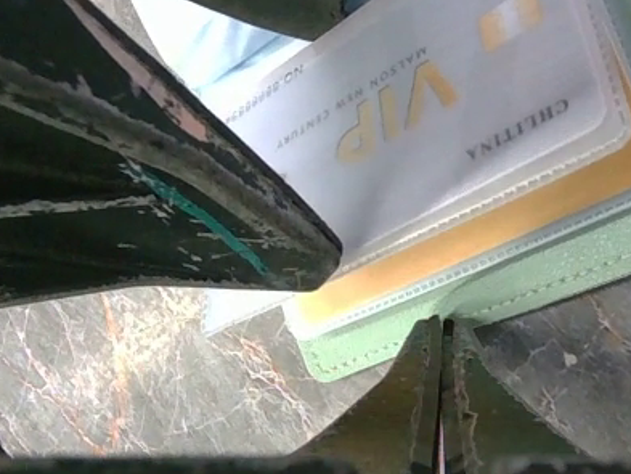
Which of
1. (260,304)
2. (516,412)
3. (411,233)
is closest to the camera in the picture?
(516,412)

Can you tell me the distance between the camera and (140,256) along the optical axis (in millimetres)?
105

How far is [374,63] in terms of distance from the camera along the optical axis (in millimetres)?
138

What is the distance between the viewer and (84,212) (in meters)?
0.094

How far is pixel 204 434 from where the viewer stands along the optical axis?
0.202 m

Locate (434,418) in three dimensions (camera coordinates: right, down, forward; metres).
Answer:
(0.016, 0.024, 0.091)

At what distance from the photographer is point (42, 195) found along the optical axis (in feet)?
0.286

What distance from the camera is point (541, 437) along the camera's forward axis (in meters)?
0.080

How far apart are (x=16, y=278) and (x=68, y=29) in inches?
1.75

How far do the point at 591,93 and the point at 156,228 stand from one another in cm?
7.4

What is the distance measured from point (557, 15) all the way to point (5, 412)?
22.3 centimetres

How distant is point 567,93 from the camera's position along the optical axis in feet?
0.383

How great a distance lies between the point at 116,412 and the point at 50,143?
15.6 centimetres

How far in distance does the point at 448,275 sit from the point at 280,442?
75 millimetres

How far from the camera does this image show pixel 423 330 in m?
0.133

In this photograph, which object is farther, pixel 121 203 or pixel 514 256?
pixel 514 256

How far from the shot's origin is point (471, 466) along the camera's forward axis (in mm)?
70

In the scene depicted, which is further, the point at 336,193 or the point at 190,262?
the point at 336,193

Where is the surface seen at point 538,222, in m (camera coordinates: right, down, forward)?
(0.041, -0.003, 0.124)

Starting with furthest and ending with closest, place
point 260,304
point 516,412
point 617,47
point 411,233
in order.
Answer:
point 260,304 → point 411,233 → point 617,47 → point 516,412

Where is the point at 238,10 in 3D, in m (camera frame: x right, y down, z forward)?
(-0.015, -0.046, 0.146)

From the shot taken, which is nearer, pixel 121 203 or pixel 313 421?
pixel 121 203

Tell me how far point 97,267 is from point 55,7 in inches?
1.77
